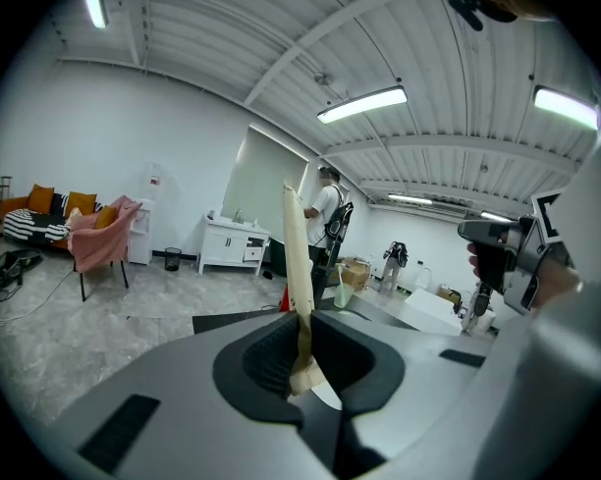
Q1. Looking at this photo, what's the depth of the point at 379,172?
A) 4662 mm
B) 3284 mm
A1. B

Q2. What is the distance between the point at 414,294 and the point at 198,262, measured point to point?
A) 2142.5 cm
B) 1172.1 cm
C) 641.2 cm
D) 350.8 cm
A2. D

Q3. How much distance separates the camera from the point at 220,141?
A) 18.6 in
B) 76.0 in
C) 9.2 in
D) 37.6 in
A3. B

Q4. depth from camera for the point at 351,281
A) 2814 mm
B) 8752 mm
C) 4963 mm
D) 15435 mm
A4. A

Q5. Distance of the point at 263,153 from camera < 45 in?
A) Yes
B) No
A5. B

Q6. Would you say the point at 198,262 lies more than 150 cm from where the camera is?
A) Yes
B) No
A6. A

